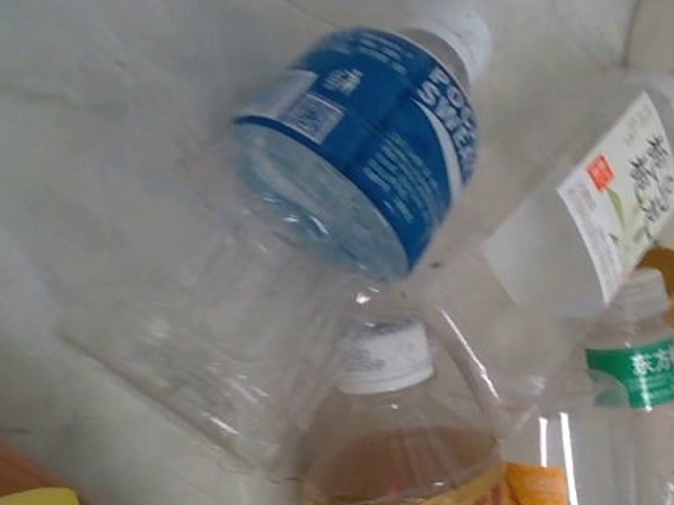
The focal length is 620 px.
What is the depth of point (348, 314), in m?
0.227
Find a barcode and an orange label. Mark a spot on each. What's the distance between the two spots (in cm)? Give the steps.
Barcode: at (311, 117), depth ≈ 15.8 cm
Orange label: at (535, 488), depth ≈ 22.9 cm
Gap in the image plane ≈ 13.9 cm
Depth gap = 22.9 - 15.8 = 7.1 cm
Straight-line distance = sqrt(gap in the image plane^2 + depth gap^2) = sqrt(13.9^2 + 7.1^2) = 15.6 cm
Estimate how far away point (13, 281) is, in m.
0.163
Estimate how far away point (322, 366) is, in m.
0.220
